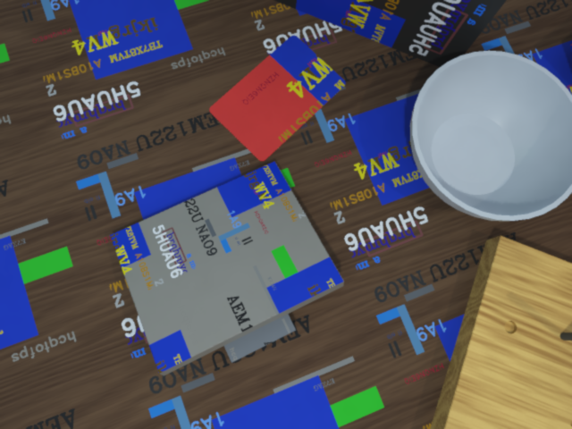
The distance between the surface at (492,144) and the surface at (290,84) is 14.9 cm.
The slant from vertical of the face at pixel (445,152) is 89 degrees.
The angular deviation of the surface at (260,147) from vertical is 90 degrees.
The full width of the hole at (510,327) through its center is 0.8 cm.
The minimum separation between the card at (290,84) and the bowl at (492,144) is 5.7 cm.
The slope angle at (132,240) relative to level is 16 degrees.
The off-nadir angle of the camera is 13 degrees.
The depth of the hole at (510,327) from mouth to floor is 0.4 cm.
